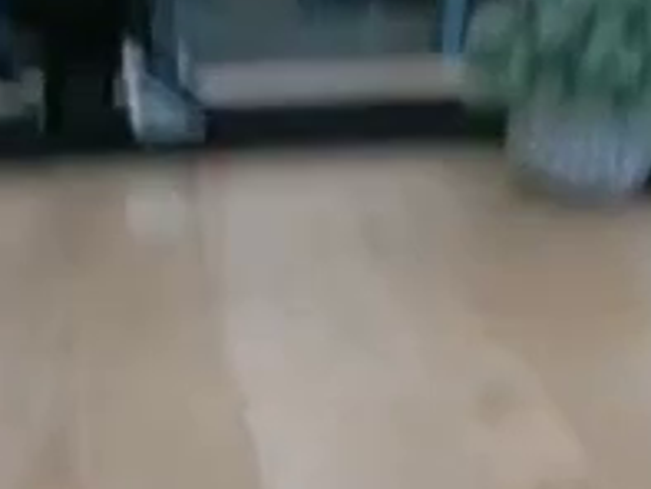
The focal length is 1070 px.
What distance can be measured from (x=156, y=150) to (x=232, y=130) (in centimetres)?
5.4

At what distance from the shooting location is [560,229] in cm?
66.5

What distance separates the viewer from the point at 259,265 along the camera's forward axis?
59.5 centimetres

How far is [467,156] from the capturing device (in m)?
0.770

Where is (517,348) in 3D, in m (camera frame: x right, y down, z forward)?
(0.090, 0.051, 0.529)

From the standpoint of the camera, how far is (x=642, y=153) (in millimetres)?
675

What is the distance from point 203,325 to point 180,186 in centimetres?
18.4

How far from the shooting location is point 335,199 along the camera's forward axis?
0.683 m

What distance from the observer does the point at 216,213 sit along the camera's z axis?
658 millimetres

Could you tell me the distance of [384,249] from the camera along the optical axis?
0.622 meters

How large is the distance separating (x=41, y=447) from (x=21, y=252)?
0.190m

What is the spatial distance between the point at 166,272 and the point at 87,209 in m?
0.102

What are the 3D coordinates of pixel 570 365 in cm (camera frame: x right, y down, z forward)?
(11.3, 5.8, 51.9)

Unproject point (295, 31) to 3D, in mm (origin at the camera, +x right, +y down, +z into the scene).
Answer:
(-126, -764, 4054)

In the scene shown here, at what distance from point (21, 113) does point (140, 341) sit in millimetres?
274

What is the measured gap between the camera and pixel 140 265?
0.587m

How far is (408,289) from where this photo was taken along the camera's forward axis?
580mm
